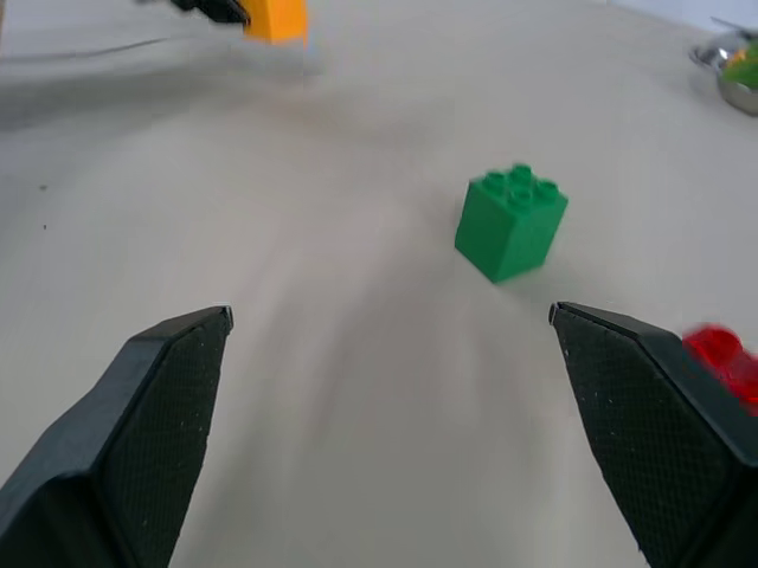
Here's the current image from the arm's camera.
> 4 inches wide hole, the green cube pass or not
Yes
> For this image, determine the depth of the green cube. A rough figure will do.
I'd estimate 8 inches.
